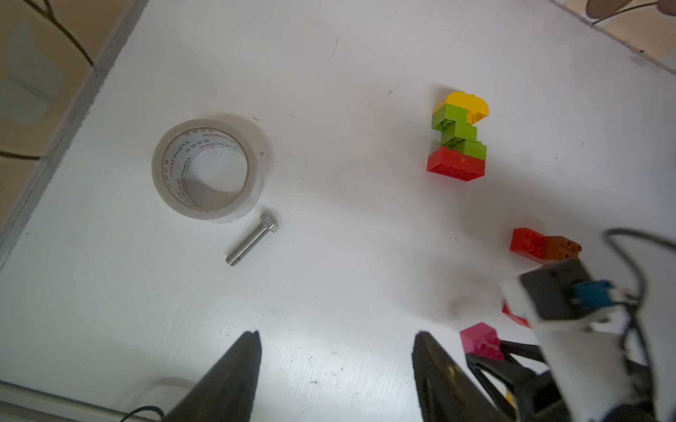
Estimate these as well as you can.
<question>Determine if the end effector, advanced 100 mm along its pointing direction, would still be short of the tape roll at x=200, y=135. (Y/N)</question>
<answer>Y.</answer>
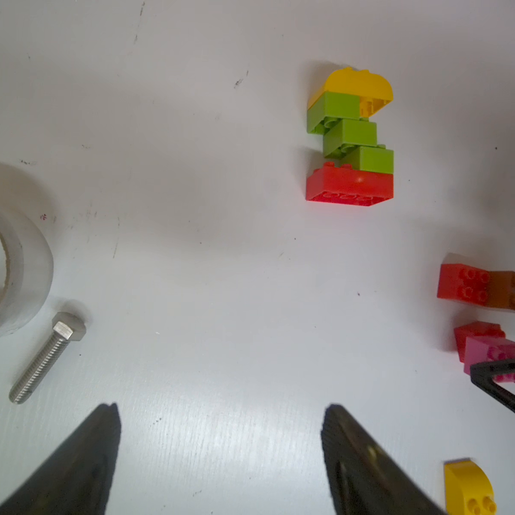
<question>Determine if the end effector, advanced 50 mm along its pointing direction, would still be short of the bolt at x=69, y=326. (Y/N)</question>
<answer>Y.</answer>
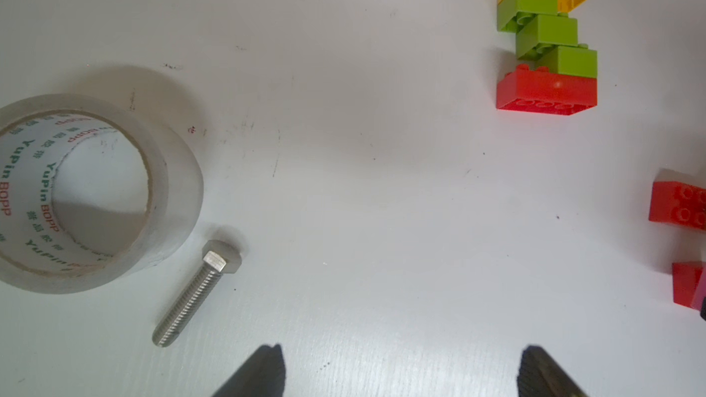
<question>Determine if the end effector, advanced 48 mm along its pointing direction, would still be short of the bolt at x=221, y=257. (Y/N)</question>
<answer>Y.</answer>
